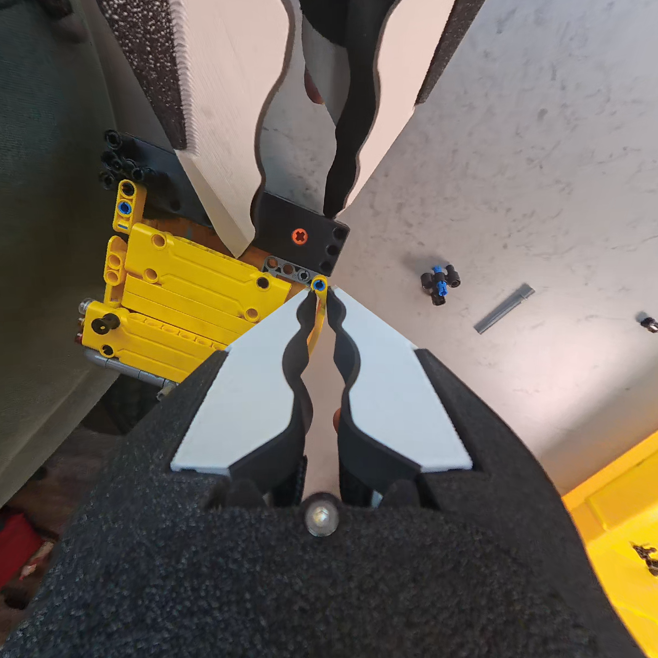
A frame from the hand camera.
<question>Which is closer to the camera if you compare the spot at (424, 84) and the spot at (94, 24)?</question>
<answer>spot at (424, 84)</answer>
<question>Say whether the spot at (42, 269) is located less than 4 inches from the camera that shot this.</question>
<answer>Nope.</answer>
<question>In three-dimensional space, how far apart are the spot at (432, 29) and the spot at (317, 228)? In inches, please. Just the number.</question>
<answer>2.9</answer>
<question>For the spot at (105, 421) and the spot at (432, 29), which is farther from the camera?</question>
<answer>spot at (105, 421)</answer>
